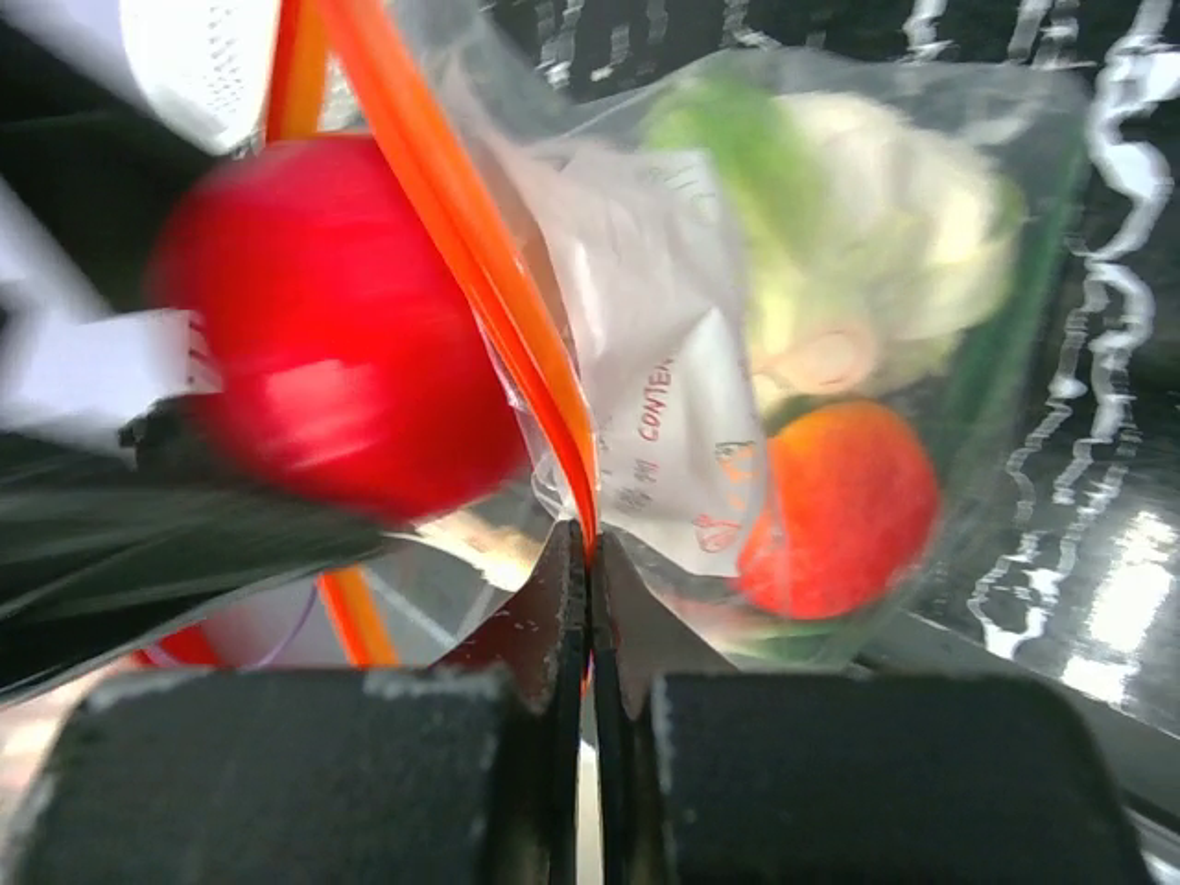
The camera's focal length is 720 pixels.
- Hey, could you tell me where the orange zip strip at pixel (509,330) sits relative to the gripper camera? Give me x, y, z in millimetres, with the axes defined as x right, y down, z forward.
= (-14, -19, 114)
